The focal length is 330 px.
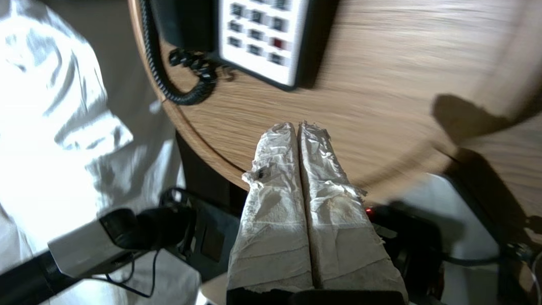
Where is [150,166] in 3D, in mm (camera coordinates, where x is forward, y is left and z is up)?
(807, 299, -35)

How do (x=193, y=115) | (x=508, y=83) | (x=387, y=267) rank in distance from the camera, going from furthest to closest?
(x=193, y=115) > (x=508, y=83) > (x=387, y=267)

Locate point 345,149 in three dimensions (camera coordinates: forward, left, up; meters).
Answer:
(0.274, -0.061, 0.002)

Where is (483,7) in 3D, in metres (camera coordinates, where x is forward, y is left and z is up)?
(0.192, -0.125, 0.085)

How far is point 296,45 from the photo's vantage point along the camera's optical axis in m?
0.24

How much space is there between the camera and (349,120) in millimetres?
265

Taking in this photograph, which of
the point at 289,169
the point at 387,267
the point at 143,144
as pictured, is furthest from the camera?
the point at 143,144

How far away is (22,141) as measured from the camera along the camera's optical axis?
0.64 meters

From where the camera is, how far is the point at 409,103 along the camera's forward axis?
234 mm

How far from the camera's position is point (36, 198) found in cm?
82.6

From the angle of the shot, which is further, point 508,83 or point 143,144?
point 143,144

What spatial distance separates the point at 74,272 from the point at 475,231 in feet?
2.17

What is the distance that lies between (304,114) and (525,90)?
154mm

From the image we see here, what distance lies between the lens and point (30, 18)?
52.4cm

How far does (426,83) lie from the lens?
0.22m

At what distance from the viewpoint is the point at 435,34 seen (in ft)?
0.69

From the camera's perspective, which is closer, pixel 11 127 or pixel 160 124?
pixel 11 127

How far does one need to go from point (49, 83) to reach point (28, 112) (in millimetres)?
69

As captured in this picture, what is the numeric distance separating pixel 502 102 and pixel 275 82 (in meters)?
0.15

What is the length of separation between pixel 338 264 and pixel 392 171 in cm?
19.8

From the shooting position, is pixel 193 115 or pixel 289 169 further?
pixel 193 115

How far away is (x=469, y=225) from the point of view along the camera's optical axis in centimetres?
56.9

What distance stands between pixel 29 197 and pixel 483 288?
108.0 centimetres
